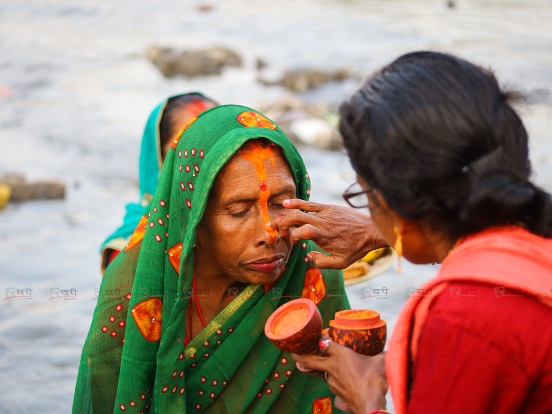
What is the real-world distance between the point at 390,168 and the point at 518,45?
51.2 ft

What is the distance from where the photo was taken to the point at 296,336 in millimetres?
1833

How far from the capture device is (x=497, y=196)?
1.34 m

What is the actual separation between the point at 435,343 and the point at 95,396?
1699 mm

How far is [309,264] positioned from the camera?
265 centimetres

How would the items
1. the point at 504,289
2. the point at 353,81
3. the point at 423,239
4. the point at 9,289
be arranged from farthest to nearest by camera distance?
the point at 353,81, the point at 9,289, the point at 423,239, the point at 504,289

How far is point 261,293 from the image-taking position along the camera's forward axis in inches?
98.4

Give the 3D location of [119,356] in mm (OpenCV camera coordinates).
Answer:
(-717, 685, 2428)

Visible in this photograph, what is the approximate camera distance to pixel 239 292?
260 cm

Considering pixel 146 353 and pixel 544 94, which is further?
pixel 146 353

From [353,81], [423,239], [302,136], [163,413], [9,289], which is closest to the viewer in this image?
[423,239]

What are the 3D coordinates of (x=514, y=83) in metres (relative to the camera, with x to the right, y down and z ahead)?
(0.68, -0.35, 1.53)

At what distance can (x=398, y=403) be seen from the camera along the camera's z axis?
149cm

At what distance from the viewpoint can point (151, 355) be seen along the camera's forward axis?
233 cm

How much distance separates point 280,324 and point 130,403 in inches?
31.7

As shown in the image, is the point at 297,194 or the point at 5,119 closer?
the point at 297,194

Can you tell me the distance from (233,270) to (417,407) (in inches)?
47.2

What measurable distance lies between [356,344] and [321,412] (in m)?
0.95

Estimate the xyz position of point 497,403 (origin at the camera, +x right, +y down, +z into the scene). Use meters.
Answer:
(0.54, 0.48, 1.31)

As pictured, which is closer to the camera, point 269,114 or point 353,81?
point 269,114

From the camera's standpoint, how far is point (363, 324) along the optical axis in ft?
5.95

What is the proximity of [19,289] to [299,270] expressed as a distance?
12.5ft

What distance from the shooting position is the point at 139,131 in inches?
417
